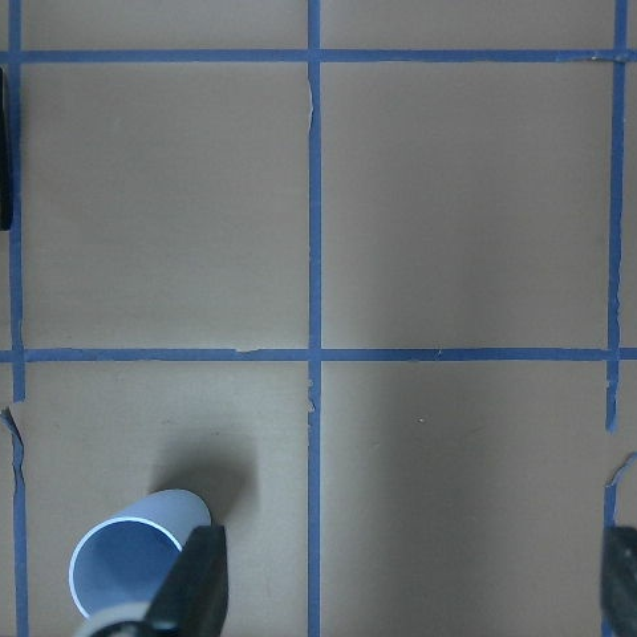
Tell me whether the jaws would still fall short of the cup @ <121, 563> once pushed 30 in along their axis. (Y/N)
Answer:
N.
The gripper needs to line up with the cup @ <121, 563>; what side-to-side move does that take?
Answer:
Left: 0.190 m.
